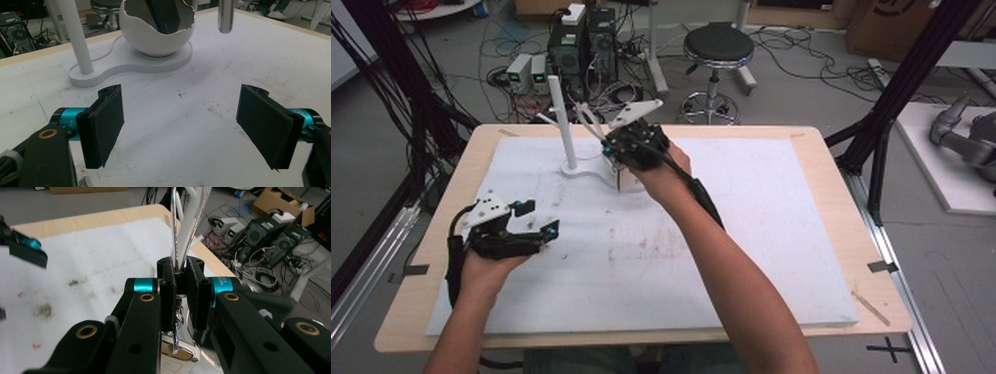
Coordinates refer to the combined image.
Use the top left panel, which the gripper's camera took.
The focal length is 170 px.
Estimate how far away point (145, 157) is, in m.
0.187
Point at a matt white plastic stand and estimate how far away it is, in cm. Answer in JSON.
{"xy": [129, 65], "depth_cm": 30.1}
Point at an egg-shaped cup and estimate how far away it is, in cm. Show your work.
Pixel: (156, 37)
Edges: (120, 28), (193, 28)
Apparent size = 193 - 120 = 73 px
True size ≈ 12.4 cm
Depth = focal length · true size / apparent size = 170 · 12.4 / 73 = 28.9 cm
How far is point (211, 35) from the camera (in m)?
0.447
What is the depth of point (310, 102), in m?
0.268
